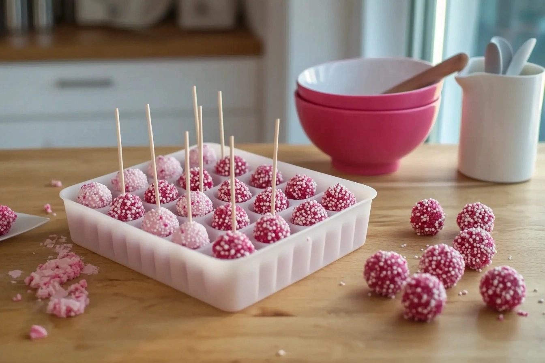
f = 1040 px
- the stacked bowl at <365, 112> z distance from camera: 114.8 centimeters.
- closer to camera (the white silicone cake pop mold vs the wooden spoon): The white silicone cake pop mold.
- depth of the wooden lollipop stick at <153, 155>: 96.9 centimeters.
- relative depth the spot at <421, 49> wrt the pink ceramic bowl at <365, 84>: 34.5 centimeters.
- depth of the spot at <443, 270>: 93.4 centimeters.
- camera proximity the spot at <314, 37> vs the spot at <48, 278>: The spot at <48, 278>.
